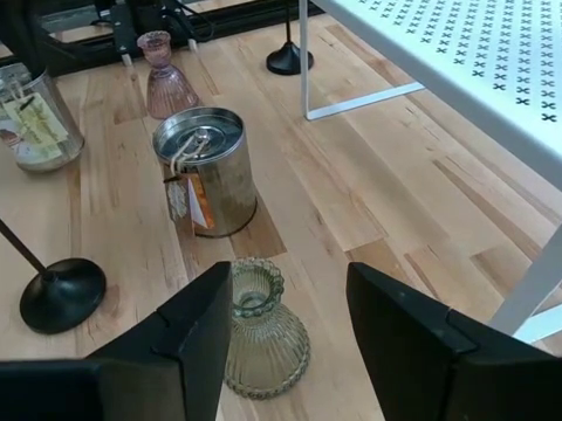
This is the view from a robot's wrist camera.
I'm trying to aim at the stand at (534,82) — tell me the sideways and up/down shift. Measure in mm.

right 138 millimeters, up 50 millimeters

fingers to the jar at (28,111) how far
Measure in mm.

398 millimeters

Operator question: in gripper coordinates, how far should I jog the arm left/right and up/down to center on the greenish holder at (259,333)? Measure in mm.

left 11 millimeters, down 95 millimeters

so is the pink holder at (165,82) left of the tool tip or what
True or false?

true

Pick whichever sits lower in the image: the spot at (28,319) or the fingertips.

the spot at (28,319)

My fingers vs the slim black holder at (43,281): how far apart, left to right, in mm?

left 184 millimeters

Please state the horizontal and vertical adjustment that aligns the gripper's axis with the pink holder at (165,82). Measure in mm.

left 131 millimeters, up 42 millimeters

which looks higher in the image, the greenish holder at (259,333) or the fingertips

the fingertips

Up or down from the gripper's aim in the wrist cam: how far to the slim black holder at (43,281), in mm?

down 102 millimeters

